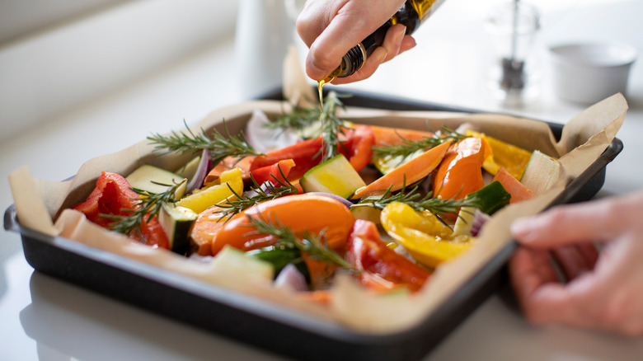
The length of the sliced vegetable pile is what? Roughly is fine. ~36 centimetres
What's the real length of the white bowl, longest dimension? Roughly is fine. ~8 centimetres
Give me the range from the camera to the yellow bell pepper slice at column 423, row 234. Roughly is fine. ~64 centimetres
